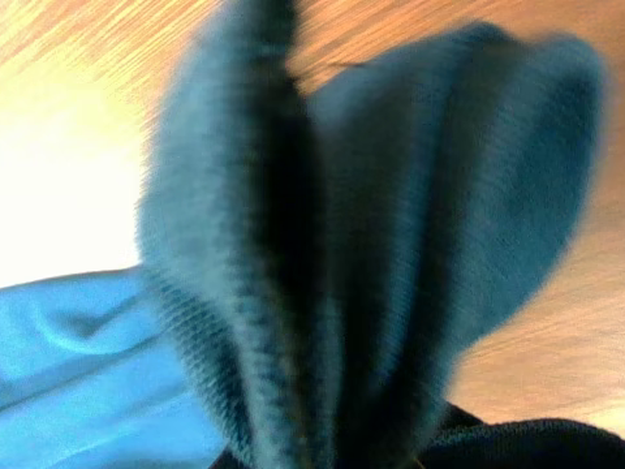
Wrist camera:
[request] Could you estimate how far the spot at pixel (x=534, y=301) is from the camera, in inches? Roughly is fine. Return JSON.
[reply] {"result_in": 8}
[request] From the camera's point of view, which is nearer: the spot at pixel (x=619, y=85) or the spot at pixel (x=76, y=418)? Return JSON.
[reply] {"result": "spot at pixel (x=619, y=85)"}
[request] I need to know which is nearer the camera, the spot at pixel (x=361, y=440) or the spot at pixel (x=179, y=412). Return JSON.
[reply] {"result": "spot at pixel (x=361, y=440)"}
